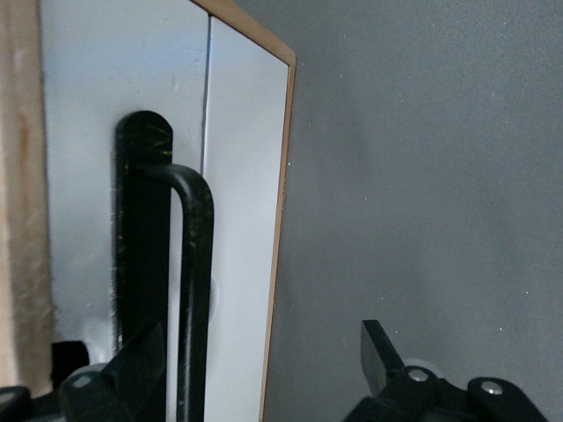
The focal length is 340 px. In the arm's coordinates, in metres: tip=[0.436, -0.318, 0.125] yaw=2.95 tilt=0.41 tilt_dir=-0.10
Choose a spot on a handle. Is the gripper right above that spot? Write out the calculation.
Handle: pixel (189, 290)
Spot straight below the gripper: (335, 269)
Error right in the picture ≈ -0.013 m
Error up in the picture ≈ 0.036 m (measured parallel to the ground, though from here the point appears below the landing spot)
Picture right, in the arm's axes = (cos(yaw), sin(yaw)) = (cos(2.95), sin(2.95)) = (-0.982, 0.190)
Picture up, in the arm's axes = (-sin(yaw), cos(yaw)) = (-0.190, -0.982)
Move = error right * picture right + error up * picture up = -0.013 * (-0.982, 0.190) + 0.036 * (-0.190, -0.982) = (0.006, -0.038) m
New position = tip + move = (0.436, -0.318) + (0.006, -0.038) = (0.442, -0.356) m
Length of the move = sqrt(0.006^2 + (-0.038)^2) = 0.038 m
Lined up (within 0.02 m)? 0.038 >= 0.02, so no
